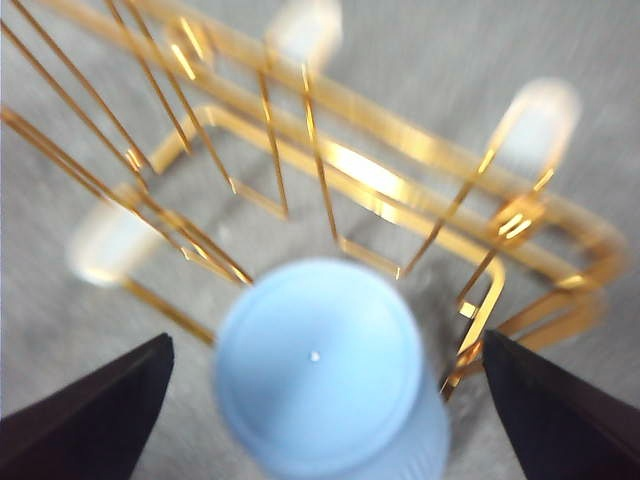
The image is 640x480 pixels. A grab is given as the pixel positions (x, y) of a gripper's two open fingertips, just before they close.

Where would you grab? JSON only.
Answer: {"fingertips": [[451, 167], [493, 193]]}

